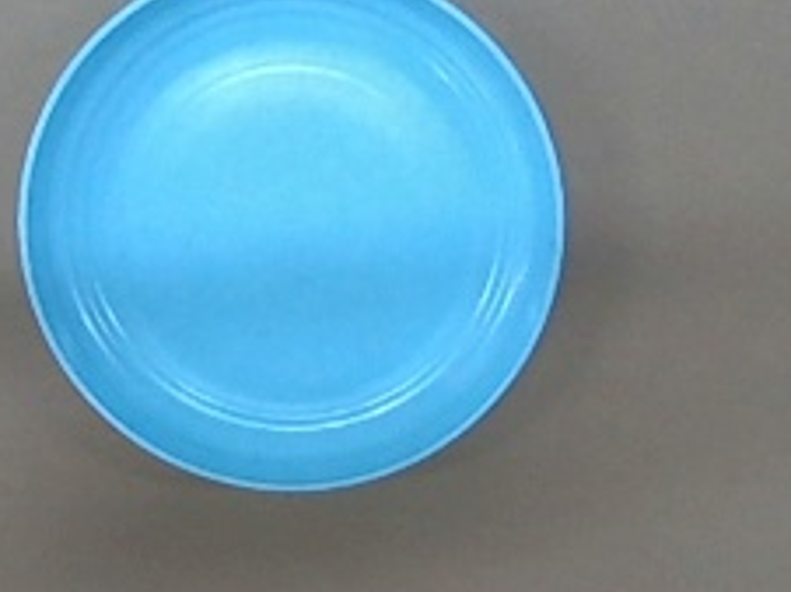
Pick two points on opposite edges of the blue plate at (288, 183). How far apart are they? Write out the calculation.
Actual size: about 19.6 cm
Edges: (22, 222), (561, 222)
Size in pixels = 561 - 22 = 539 px
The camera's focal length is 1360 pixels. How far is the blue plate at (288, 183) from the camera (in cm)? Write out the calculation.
Depth = focal length * actual size / size in pixels = 1360 * 19.6 / 539 = 49.5 cm
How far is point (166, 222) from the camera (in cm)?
50.8
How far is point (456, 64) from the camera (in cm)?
48.6
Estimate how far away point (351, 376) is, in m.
0.523
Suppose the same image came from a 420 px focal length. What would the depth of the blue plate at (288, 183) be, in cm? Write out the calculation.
Depth = focal length * actual size / size in pixels = 420 * 19.6 / 539 = 15.3 cm
